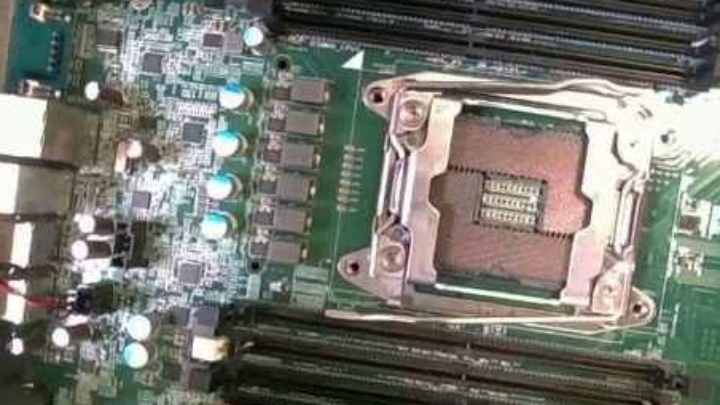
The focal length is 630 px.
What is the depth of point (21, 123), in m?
0.177
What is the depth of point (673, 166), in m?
0.199
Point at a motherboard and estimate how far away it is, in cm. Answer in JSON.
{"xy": [586, 180], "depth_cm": 19.7}
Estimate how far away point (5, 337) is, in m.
0.205
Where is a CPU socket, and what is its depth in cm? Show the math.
Position in the image: (513, 184)
Endpoints: (379, 196), (640, 207)
Span in pixels = √((640 − 379)² + (207 − 196)²) = 261 px
Actual span ≈ 8.2 cm
Distance from the camera = focal length × actual span / span in pixels = 630 × 8.2 / 261 = 19.8 cm
